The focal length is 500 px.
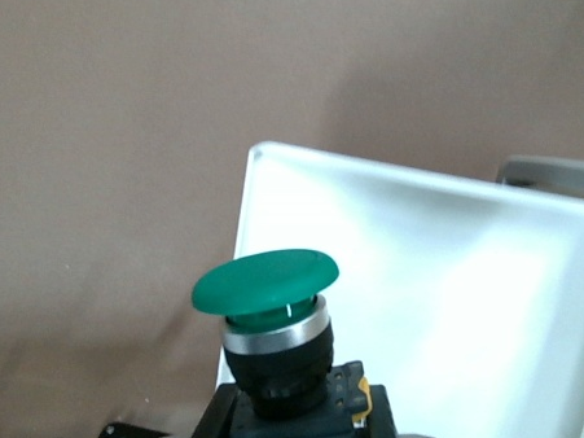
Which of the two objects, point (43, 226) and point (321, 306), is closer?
point (321, 306)

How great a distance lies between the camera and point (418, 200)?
0.241m

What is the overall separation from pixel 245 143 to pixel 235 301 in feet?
0.676

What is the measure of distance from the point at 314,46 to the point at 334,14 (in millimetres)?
22

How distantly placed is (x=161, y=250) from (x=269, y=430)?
0.227m

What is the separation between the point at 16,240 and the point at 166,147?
12.0 cm

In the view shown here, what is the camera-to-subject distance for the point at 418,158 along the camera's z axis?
1.034 feet

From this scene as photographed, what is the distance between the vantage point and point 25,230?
343mm

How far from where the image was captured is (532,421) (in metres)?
0.255

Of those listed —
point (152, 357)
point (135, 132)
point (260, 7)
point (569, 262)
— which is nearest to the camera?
point (569, 262)

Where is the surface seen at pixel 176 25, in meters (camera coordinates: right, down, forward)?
(-0.069, -0.117, 0.311)

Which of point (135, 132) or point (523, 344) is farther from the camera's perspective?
point (135, 132)

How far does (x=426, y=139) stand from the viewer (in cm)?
31.3

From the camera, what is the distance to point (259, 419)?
0.442 feet

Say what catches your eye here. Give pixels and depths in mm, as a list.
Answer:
- green cap [268,281]: 133 mm

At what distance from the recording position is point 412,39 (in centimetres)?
30.2

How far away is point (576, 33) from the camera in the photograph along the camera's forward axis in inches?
11.46

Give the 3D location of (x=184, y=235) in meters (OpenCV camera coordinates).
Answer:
(-0.070, 0.011, 0.337)
